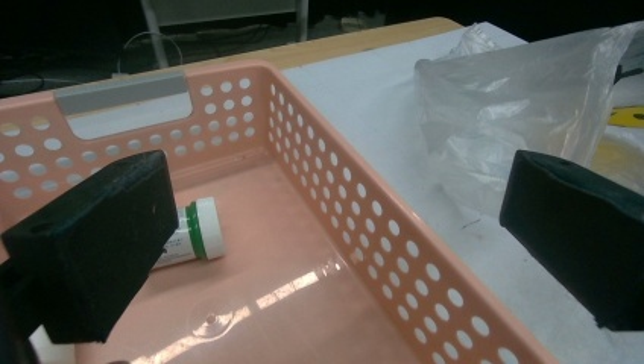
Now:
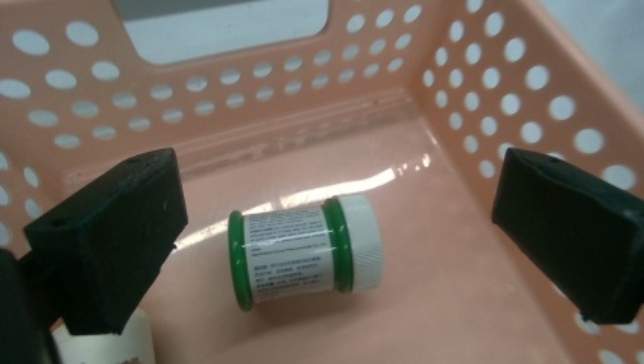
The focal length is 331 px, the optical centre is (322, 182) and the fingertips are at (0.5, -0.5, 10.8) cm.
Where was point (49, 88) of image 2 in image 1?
[16, 156]
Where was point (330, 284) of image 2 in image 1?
[192, 255]
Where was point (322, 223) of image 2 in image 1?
[183, 215]
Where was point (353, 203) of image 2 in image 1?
[204, 202]
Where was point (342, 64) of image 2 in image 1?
[211, 133]
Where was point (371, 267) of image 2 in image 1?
[214, 239]
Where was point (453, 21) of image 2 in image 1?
[270, 101]
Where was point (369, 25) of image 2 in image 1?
[220, 108]
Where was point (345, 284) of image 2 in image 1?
[201, 253]
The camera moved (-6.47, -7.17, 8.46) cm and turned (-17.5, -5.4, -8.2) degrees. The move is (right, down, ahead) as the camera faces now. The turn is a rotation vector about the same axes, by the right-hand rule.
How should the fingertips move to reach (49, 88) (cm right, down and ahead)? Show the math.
Same point in image 1: (16, 156)
Lens distortion: small
With the camera's turn undone = (16, 156) rotated by (17.5, 5.4, 8.2) degrees = (59, 12)
Disparity in y = 12 - 88 = -76 px
Pixels from centre = 12 - 182 = -170 px
Depth = (focal length * move down - pixels from centre * move ahead) / disparity = (331 * (-7.17) - (-170) * 8.46) / (-76) = (-2373.27 - (-1438.2)) / (-76) = -935.07 / (-76) = 12.3 cm
Right of the camera = (x - centre x) * depth / focal length = (49 - 322) * 12.3 / 331 = -10.1 cm
Down from the camera = (y - centre y) * depth / focal length = (88 - 182) * 12.3 / 331 = -3.5 cm
Offset = (right, down, depth) - fingertips = (-10.1, -3.5, 12.3) - (0.5, -0.5, 10.8) = (-10.6, -3.0, 1.5) cm
Between the fingers? no
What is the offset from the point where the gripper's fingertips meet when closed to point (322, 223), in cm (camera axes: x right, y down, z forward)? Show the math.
Same point in image 1: (183, 215)
Lens distortion: small
With the camera's turn undone = (183, 215) rotated by (17.5, 5.4, 8.2) degrees = (220, 96)
Disparity in y = 96 - 223 = -127 px
Pixels from centre = 96 - 182 = -86 px
Depth = (focal length * move down - pixels from centre * move ahead) / disparity = (331 * (-7.17) - (-86) * 8.46) / (-127) = (-2373.27 - (-727.56)) / (-127) = -1645.71 / (-127) = 13.0 cm
Right of the camera = (x - centre x) * depth / focal length = (322 - 322) * 13.0 / 331 = 0.0 cm
Down from the camera = (y - centre y) * depth / focal length = (223 - 182) * 13.0 / 331 = 1.6 cm
Offset = (right, down, depth) - fingertips = (0.0, 1.6, 13.0) - (0.5, -0.5, 10.8) = (-0.5, 2.1, 2.2) cm
Between the fingers? no
